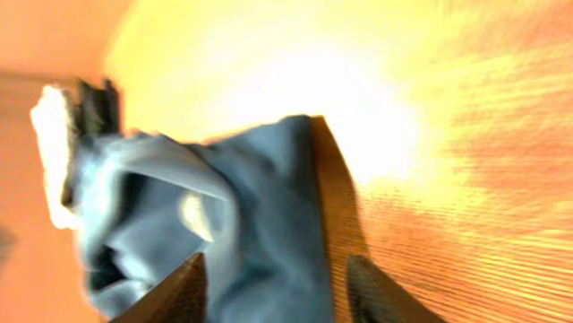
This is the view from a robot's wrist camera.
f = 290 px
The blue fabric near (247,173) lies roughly 7.6 centimeters from the fingertips.
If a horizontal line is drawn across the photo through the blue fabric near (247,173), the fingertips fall below it.
